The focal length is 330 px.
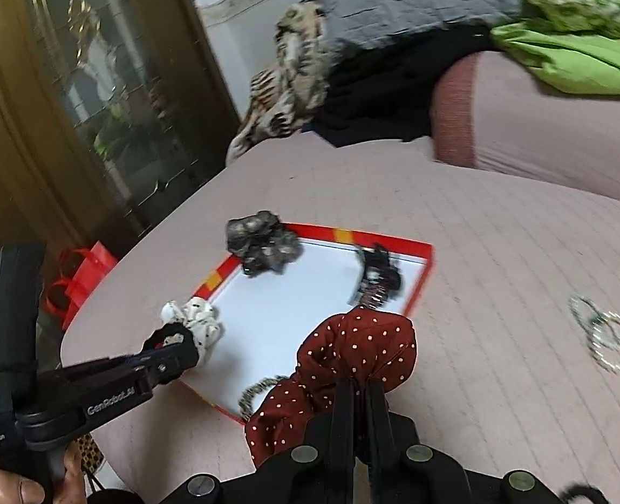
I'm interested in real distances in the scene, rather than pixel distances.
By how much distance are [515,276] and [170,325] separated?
0.359 meters

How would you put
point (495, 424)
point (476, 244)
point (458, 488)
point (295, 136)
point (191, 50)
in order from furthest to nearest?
point (191, 50)
point (295, 136)
point (476, 244)
point (495, 424)
point (458, 488)

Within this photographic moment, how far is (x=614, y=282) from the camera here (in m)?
0.260

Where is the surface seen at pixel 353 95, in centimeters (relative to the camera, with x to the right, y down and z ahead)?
(8.8, -36.6, 70.6)

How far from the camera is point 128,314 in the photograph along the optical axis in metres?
0.510

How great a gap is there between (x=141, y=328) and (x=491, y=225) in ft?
1.757

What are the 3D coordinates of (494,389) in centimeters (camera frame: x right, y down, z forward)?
(15.8, 11.6, 23.6)

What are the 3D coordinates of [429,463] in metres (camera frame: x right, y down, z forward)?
(0.026, 0.047, 0.060)

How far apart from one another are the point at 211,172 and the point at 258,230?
35.40 inches

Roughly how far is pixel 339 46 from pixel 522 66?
423 millimetres

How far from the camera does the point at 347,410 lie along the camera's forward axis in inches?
3.42

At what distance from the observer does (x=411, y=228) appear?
1.457 ft

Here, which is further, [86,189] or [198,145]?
[198,145]

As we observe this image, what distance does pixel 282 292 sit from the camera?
41.0cm

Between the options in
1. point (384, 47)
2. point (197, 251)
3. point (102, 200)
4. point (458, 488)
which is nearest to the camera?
point (458, 488)

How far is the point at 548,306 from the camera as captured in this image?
0.277 meters

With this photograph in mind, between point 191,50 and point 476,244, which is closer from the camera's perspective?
point 476,244

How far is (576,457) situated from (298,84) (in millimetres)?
899

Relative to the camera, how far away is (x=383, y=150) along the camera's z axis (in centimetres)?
65.5

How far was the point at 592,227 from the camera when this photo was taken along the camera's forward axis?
0.336 metres

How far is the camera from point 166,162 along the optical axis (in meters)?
1.107

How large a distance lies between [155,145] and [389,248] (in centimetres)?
100.8
